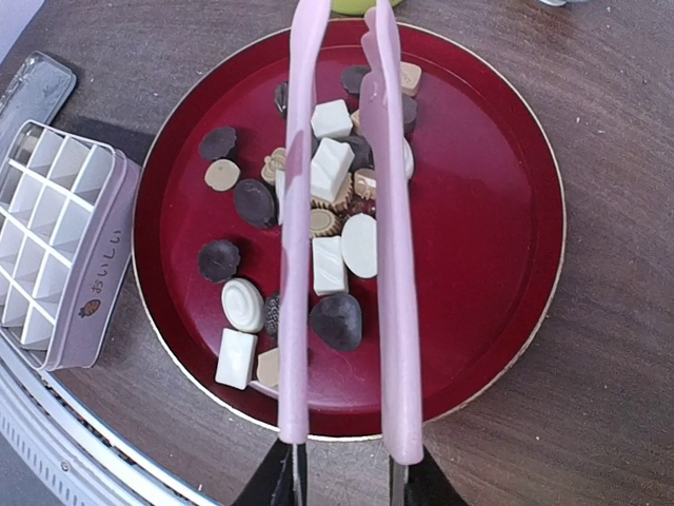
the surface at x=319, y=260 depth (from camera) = 21.9 cm.
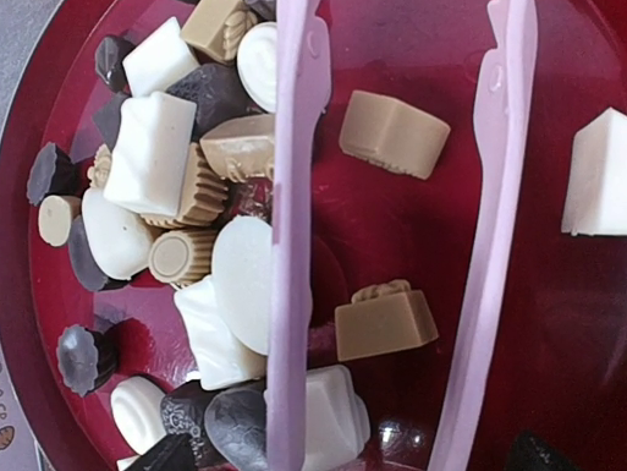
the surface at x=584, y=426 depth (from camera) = 8.8 cm.
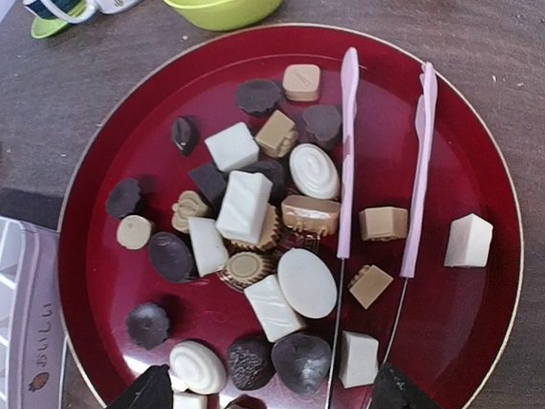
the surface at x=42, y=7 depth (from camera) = 28.7 cm.
